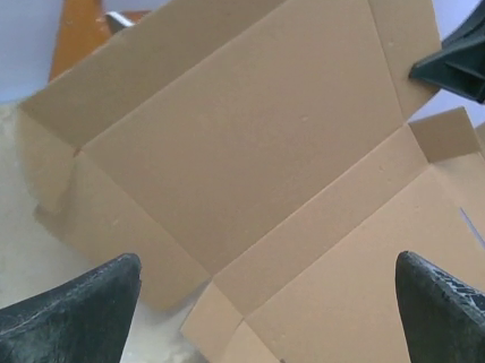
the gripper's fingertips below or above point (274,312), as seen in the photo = above
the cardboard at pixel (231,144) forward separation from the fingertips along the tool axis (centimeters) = 21
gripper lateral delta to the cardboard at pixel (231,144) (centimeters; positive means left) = 4
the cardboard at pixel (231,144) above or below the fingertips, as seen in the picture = above
